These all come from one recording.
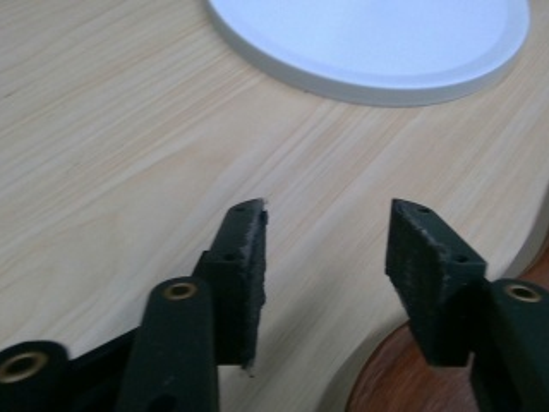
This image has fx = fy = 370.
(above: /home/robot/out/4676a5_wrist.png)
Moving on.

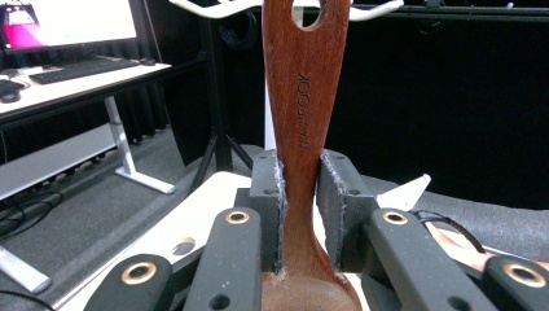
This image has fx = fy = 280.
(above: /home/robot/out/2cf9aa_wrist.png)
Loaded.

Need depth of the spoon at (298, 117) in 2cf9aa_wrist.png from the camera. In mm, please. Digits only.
88

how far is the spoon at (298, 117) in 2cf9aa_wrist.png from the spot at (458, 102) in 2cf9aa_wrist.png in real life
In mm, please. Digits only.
1314

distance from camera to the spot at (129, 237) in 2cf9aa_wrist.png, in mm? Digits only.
1488

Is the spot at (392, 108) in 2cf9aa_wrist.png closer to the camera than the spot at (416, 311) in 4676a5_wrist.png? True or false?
False

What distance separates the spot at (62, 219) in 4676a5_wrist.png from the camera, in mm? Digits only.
156

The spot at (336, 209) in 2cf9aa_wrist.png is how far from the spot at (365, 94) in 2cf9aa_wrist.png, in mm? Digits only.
1288

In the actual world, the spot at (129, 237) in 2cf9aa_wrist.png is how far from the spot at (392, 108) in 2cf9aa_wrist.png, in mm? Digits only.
1477

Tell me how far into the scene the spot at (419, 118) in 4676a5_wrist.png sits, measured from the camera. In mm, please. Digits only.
191

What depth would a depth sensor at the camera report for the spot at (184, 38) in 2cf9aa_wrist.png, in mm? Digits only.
1499

